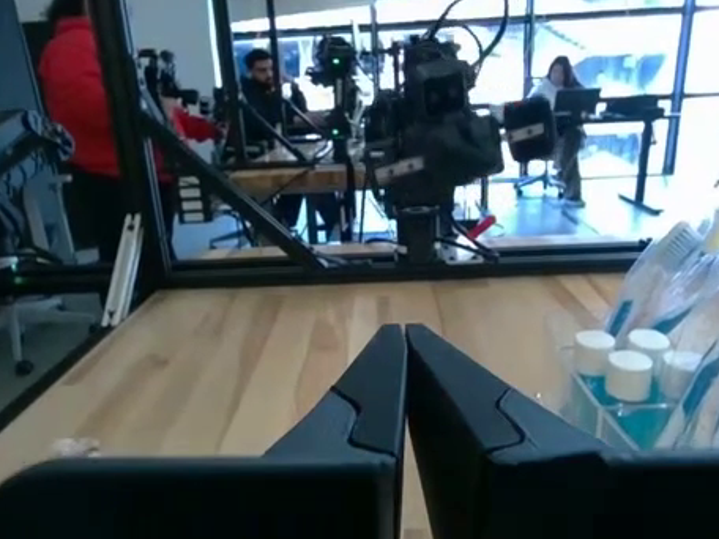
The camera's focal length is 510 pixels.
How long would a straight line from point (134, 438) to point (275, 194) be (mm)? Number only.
1309

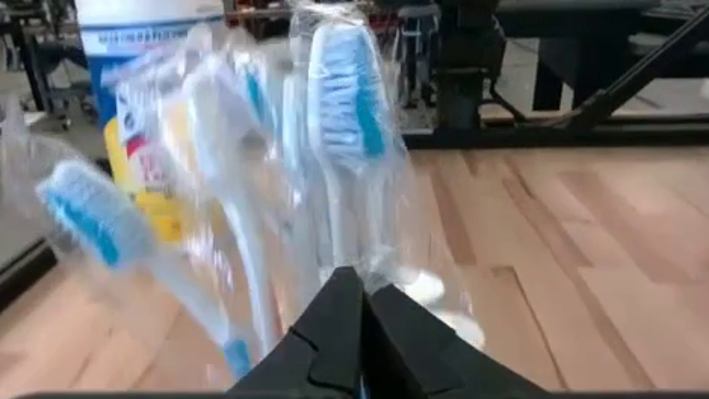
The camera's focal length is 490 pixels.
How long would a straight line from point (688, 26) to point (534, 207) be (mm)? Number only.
304

